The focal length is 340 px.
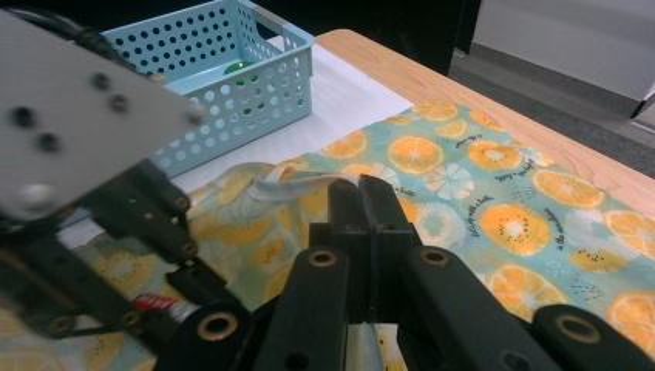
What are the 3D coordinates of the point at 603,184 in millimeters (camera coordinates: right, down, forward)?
(249, 0, 301)

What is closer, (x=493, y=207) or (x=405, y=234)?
(x=405, y=234)

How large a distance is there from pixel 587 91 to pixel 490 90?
0.359 meters

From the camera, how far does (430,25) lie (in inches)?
49.66

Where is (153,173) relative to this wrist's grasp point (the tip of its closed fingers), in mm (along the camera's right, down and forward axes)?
(-92, -12, 48)

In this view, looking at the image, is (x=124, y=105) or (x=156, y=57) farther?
(x=156, y=57)

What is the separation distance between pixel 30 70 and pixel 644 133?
168.0 centimetres

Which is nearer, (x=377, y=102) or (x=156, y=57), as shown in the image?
(x=377, y=102)

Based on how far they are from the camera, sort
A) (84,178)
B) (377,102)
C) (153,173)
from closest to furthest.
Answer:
(84,178), (153,173), (377,102)

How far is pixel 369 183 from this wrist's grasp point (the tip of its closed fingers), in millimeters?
9

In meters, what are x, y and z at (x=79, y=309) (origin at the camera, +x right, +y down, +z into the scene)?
(-0.093, 0.047, 0.125)

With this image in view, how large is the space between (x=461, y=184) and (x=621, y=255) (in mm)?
115

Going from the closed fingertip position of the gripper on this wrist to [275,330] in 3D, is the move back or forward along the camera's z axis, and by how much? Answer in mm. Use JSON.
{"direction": "back", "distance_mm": 60}

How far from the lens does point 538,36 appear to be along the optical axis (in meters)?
1.412

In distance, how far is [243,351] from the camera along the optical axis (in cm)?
5.2

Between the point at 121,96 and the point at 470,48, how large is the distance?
75.01 inches

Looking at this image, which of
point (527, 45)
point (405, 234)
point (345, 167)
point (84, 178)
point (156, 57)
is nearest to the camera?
point (405, 234)

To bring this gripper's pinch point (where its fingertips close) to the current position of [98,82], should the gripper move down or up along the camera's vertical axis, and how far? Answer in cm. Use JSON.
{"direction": "up", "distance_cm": 3.8}

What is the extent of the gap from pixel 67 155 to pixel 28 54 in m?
0.028

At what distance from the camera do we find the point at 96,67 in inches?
4.03

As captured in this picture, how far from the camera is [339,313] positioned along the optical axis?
0.185ft

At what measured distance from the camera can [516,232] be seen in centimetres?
24.9

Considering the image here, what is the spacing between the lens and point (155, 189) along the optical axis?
158 mm

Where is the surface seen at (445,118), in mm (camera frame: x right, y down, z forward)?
(122, -68, 344)

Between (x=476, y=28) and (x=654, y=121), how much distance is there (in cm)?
81.6

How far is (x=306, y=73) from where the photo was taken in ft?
1.115

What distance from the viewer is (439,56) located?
129.9 cm
